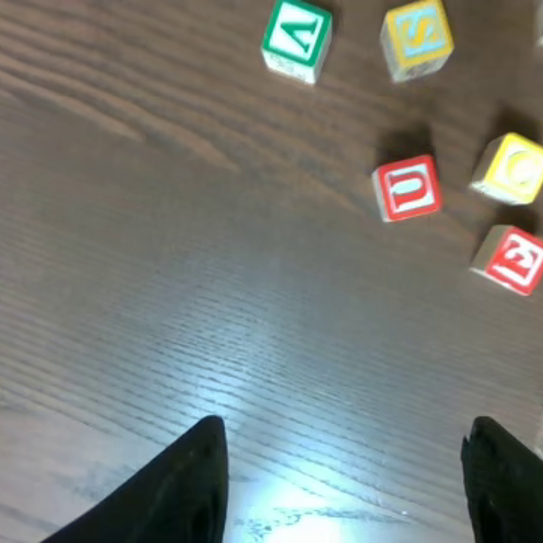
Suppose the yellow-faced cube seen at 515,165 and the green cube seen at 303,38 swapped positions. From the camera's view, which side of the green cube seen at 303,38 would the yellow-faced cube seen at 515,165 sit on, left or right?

Left

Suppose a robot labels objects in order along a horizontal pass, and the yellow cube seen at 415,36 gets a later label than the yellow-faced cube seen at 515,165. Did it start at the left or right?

Right

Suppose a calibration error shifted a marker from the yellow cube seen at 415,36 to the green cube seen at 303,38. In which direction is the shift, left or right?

Left

